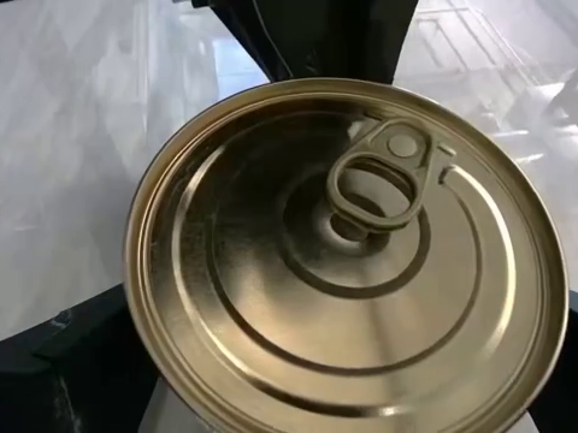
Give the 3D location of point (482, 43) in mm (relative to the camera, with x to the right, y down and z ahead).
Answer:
(99, -88, 195)

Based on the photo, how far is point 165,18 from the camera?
0.653 ft

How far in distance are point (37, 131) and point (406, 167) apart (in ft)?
0.464

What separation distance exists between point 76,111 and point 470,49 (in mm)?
183

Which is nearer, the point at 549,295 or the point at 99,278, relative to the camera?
the point at 549,295

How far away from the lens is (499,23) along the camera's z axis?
0.679 ft

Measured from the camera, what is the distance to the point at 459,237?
0.071m

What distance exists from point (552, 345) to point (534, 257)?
1.5 cm

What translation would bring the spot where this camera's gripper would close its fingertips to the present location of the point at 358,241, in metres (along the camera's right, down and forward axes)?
(-0.001, -0.014, -0.037)

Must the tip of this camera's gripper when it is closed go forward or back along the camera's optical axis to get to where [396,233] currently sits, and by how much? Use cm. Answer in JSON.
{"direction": "back", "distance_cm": 3.7}

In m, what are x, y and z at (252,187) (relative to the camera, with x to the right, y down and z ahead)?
(-0.007, -0.006, 0.076)

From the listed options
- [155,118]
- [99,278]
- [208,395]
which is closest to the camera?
[208,395]

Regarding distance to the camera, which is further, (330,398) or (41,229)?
(41,229)

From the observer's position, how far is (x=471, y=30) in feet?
0.659

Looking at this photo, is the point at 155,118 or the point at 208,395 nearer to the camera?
the point at 208,395

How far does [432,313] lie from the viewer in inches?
2.69

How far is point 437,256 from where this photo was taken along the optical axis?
0.232 ft

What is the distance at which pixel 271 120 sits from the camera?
77 millimetres

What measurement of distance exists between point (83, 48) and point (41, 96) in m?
0.036

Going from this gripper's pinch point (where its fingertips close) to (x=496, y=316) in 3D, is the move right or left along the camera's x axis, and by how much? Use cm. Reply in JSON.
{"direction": "right", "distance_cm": 2.2}

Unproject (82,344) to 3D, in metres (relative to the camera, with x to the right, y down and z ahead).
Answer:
(-0.034, 0.021, 0.064)

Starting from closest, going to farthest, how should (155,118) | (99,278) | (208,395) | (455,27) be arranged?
(208,395) → (99,278) → (155,118) → (455,27)

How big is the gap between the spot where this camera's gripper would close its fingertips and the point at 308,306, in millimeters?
41

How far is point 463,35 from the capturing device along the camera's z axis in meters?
0.198

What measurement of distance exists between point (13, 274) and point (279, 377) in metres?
0.095

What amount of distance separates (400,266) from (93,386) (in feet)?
0.189

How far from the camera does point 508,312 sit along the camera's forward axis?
67 millimetres
